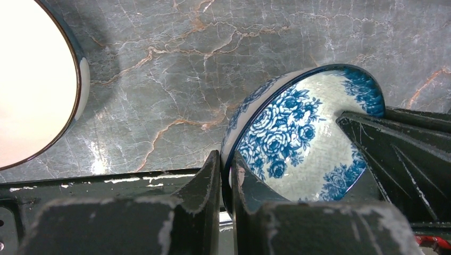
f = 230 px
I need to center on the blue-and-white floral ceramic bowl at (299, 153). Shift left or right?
right

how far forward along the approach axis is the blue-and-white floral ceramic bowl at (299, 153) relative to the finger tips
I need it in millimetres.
around 21 millimetres

